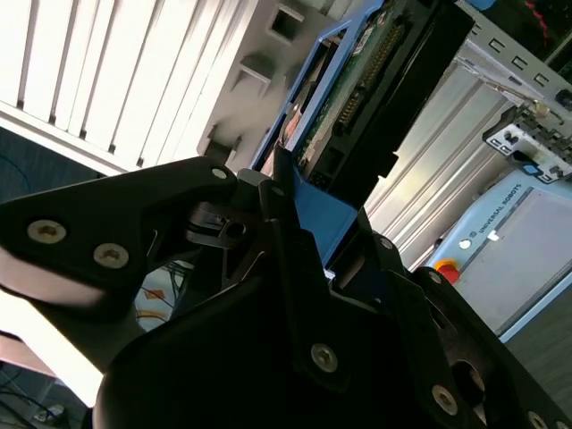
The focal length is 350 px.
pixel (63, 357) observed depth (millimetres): 67
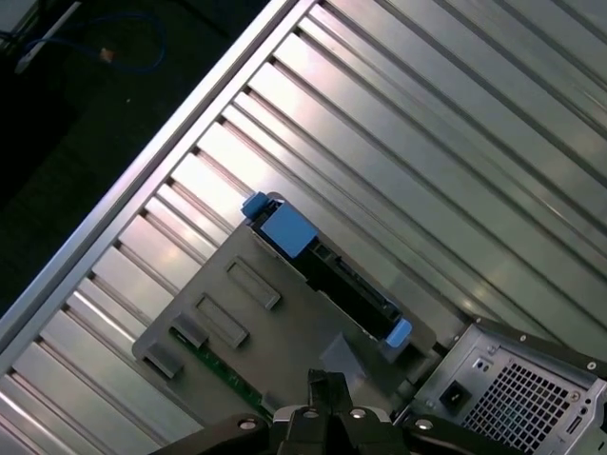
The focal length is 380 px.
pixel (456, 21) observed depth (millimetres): 384
